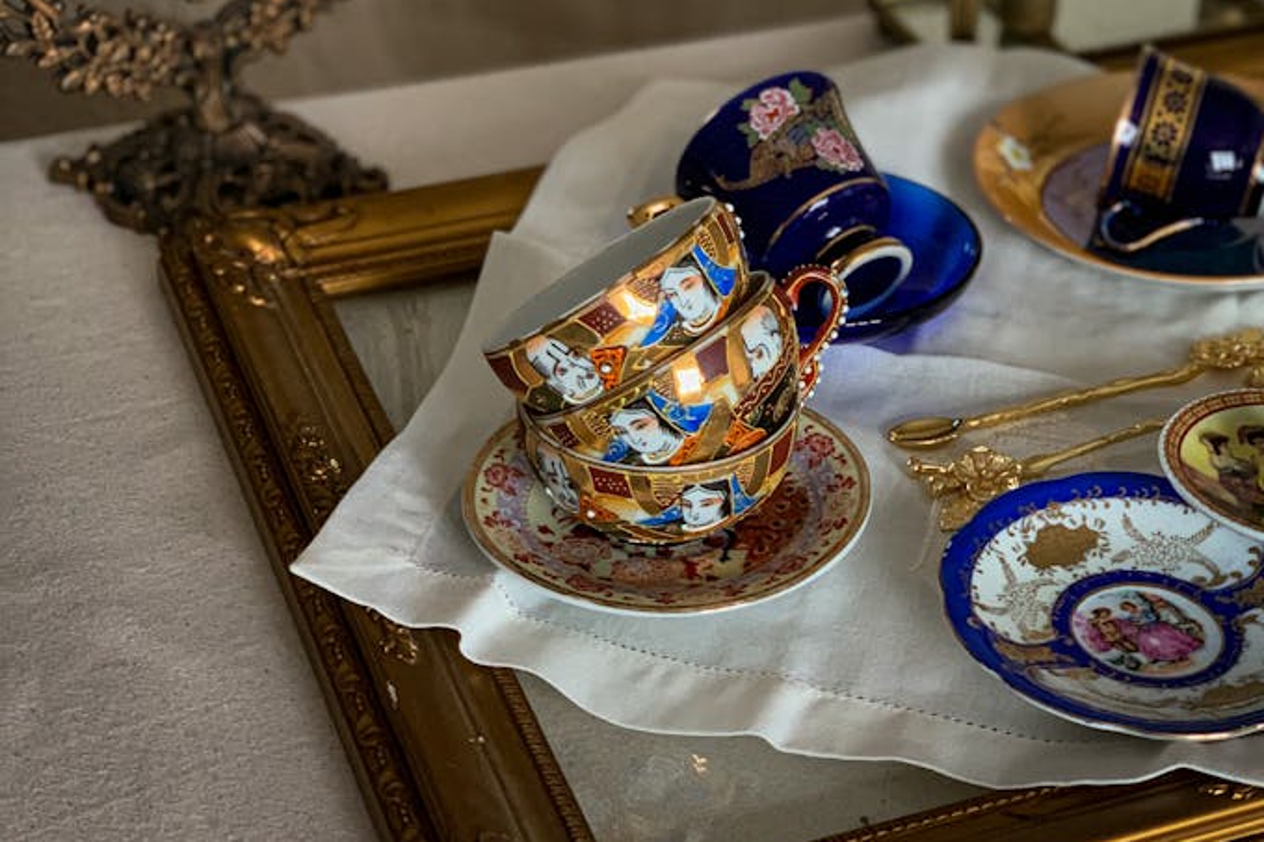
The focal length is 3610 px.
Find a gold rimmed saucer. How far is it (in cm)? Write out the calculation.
Location: (681, 567)
Edge pixels: (476, 541), (863, 523)
Apparent size = √((863 − 476)² + (541 − 523)²) = 387 px
True size ≈ 10.1 cm
Distance = focal length × true size / apparent size = 3610 × 10.1 / 387 = 94.2 cm
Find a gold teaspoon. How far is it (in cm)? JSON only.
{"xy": [1084, 396], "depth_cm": 102.2}
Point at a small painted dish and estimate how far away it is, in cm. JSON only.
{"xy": [1147, 610], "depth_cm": 92.8}
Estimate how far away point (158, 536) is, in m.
1.006
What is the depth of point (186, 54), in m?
1.169
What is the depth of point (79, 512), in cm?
101.6
